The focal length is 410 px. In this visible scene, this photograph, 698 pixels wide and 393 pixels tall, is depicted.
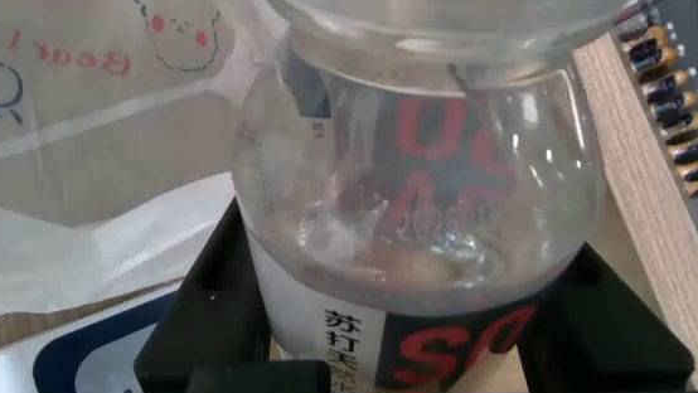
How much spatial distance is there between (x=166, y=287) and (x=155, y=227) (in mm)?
33

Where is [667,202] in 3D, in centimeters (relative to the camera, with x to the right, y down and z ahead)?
(15.3, 0.3, 19.7)

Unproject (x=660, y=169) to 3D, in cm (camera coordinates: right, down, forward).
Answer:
(15.1, -1.3, 19.7)

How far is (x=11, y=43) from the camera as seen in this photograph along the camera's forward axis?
0.768 ft

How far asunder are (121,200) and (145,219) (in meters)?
0.08

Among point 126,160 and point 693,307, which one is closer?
point 693,307

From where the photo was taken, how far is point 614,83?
20.3cm

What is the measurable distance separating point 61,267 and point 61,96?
0.451 ft

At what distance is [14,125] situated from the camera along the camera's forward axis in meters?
0.23

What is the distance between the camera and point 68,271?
16.7cm

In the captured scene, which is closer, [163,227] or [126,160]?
[163,227]

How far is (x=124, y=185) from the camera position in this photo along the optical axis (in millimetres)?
255

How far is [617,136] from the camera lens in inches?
8.12

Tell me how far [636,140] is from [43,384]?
0.941 feet

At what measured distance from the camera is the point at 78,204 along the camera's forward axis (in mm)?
240

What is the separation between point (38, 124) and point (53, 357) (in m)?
0.15

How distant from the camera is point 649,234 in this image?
204mm

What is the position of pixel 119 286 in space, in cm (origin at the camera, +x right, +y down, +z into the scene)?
(-10.2, 4.0, 17.9)

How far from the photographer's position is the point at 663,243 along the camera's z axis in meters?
0.20

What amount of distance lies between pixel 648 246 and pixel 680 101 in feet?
5.93
